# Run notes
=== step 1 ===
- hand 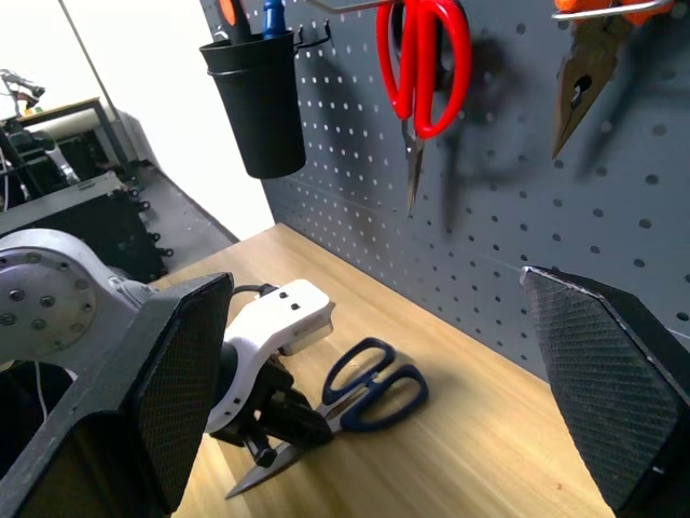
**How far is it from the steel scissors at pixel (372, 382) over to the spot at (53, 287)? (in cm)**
~26.1 cm

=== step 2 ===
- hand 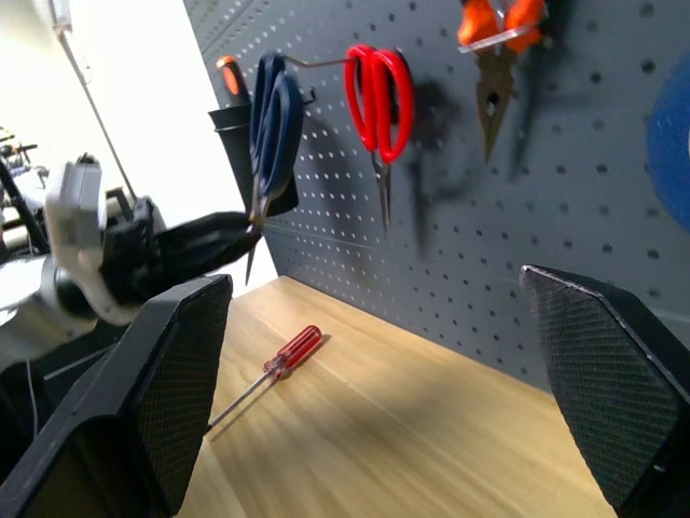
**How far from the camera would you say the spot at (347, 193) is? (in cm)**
Depth: 49.7 cm.

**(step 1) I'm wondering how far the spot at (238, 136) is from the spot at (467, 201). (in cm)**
Approximately 21.2 cm.

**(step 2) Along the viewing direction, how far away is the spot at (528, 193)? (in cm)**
It's roughly 28.8 cm from the lens.

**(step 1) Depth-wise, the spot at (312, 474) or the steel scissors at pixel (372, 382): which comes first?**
I'd say the spot at (312, 474).

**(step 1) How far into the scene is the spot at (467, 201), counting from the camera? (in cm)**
33.1 cm, roughly.

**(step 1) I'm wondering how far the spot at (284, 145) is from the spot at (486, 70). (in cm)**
Around 19.3 cm, point to point.

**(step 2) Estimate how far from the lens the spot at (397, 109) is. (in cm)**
The depth is 32.0 cm.

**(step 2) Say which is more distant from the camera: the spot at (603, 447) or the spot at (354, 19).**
The spot at (354, 19).

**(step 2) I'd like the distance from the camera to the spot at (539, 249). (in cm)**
That's 30.2 cm.

